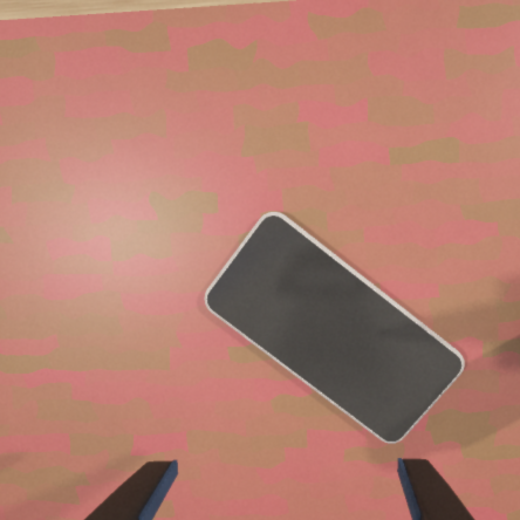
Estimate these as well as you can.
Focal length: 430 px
Input: Left or right: where is the phone at (333, 328) relative to the jaws?
Output: right
Input: Compute the displacement from the fingertips to pixel (478, 469) in the end-effector frame. Measure in cm. Count right and up and forward as positive.
Output: [10.9, -8.6, 13.8]
Input: How deep is the phone at (333, 328) relative to the fingertips, in the gripper's pointing direction? Measure in cm.
Output: 13.2
Input: What up/down adjustment of the end effector, in its own frame, centers it on the phone at (333, 328)? Measure in cm. Use signs: + is up.
Output: 0.7
